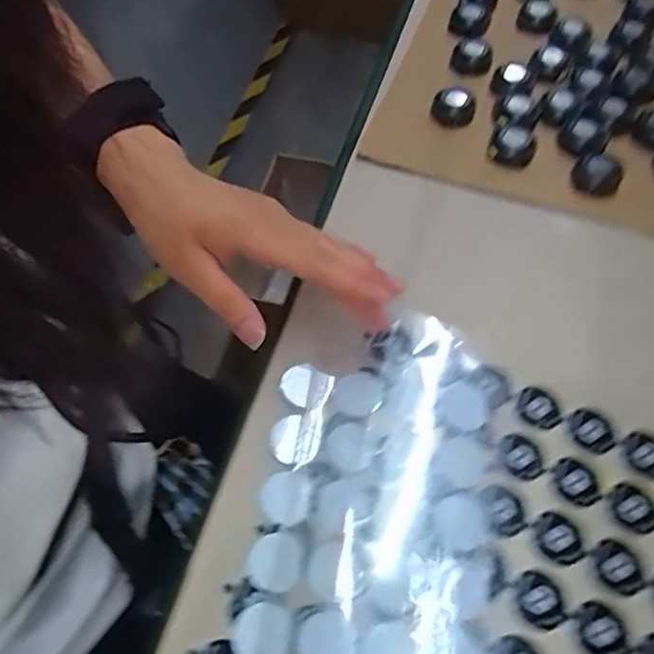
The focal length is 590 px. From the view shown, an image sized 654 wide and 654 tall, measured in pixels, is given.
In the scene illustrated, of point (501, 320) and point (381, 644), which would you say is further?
point (501, 320)

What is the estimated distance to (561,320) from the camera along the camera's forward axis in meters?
0.468

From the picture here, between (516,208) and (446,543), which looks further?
(516,208)

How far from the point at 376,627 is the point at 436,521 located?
0.054m

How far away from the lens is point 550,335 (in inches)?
19.09

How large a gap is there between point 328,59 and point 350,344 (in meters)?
1.541

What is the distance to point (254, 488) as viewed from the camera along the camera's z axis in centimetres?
28.4

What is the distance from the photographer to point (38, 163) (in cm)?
37.8

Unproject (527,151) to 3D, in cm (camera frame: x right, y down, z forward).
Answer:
(13.1, -11.5, 38.6)

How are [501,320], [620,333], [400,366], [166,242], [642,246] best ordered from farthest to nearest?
[501,320] > [620,333] > [642,246] > [400,366] > [166,242]

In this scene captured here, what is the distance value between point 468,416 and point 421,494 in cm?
4.8

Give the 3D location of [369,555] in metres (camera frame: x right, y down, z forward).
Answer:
(0.019, 0.104, 0.270)

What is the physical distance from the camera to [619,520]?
0.276 meters

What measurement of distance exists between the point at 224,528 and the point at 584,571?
16.5cm

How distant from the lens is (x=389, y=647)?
0.252 meters

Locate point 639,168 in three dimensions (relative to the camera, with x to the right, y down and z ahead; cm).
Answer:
(20.4, -10.3, 38.5)

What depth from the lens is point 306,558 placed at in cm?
27.1

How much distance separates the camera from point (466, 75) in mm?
451

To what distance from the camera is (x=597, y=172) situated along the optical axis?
0.378m

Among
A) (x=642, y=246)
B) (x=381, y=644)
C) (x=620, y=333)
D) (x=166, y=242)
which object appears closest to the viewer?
(x=381, y=644)

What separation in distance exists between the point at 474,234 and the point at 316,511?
26.9 centimetres

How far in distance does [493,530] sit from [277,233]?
17.3cm

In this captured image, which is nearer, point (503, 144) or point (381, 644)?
point (381, 644)
